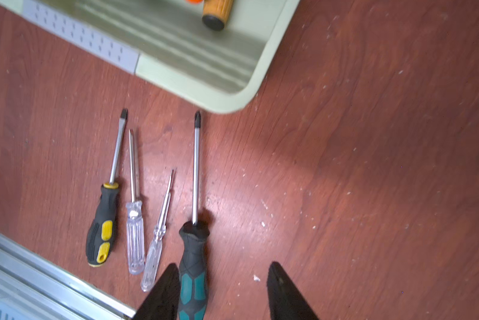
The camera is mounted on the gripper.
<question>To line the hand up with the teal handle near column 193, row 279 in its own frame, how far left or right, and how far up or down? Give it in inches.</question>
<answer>1.3 in to the left, 3.6 in down</answer>
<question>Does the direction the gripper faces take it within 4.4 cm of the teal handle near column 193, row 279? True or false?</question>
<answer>false</answer>
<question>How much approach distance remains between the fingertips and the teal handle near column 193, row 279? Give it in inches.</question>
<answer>2.4 in</answer>
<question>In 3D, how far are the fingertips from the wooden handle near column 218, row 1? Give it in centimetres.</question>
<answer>17.2 cm</answer>
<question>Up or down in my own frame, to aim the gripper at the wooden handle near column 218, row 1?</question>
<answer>up</answer>
